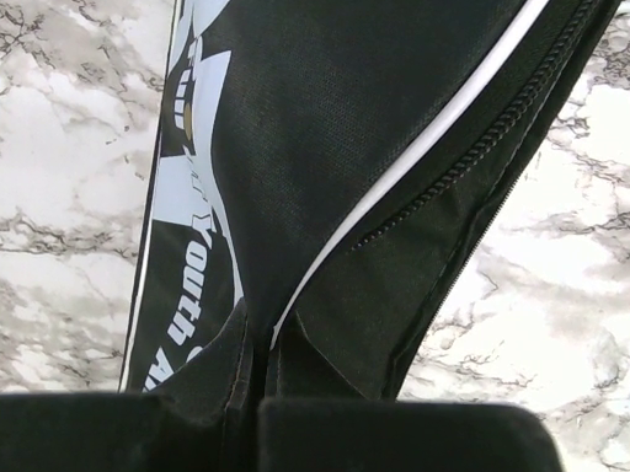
Q: Between the spot at pixel column 495, row 384 and the spot at pixel column 341, row 159, which is at greater depth? Return JSON.
A: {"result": "spot at pixel column 495, row 384"}
Q: From this vantage point, how far off is the spot at pixel column 42, row 143 (cm)? Return JSON.
A: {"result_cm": 27.7}
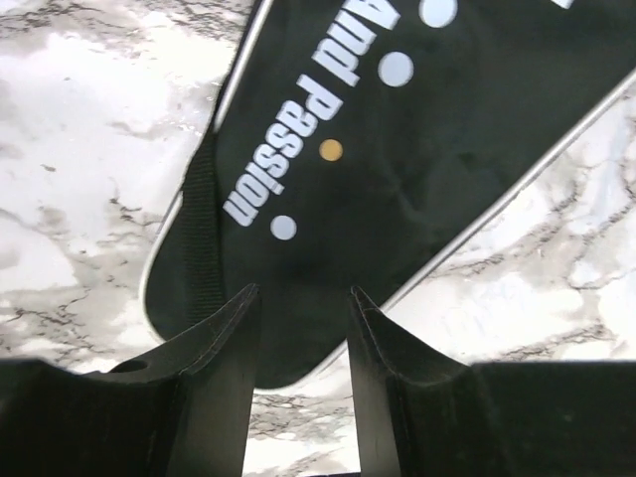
Q: Between the spot at pixel column 388, row 225 and the spot at pixel column 511, row 52, which is at greater depth? Return JSON.
A: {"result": "spot at pixel column 388, row 225"}
Q: From this vantage point, how far off is the spot at pixel column 32, row 355 (cm)? Return JSON.
A: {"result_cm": 23.4}
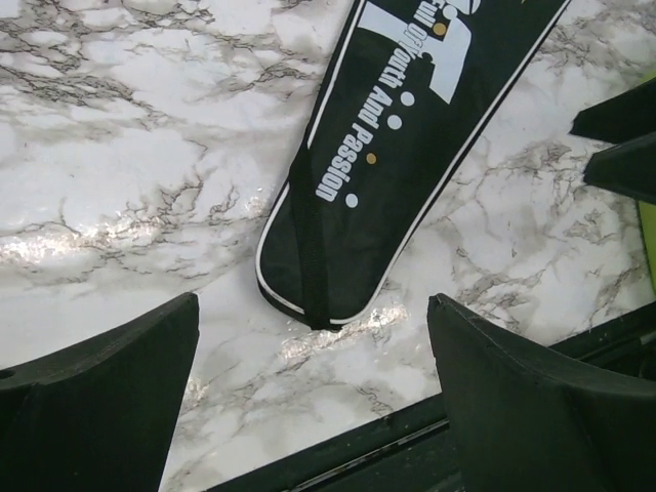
Q: Between the spot at pixel column 552, row 438 and the spot at pixel column 281, row 269, which is at greater depth? Return JSON.
A: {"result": "spot at pixel column 281, row 269"}
Q: From this vantage point, how far off is the spot at pixel column 259, row 388 (cm)? Return JSON.
A: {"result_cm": 31.3}
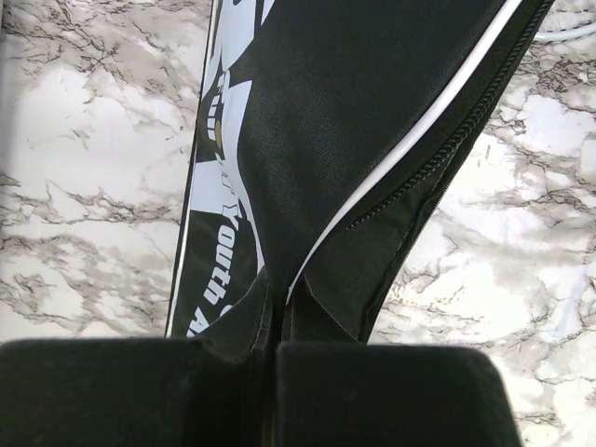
Q: Between the spot at pixel column 550, row 414 and the spot at pixel column 119, row 96, which is at greater depth? Return JSON.
A: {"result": "spot at pixel column 550, row 414"}
Q: From this vantage point, how far off is the spot at pixel column 324, row 339 (cm)? Return JSON.
A: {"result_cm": 7.8}
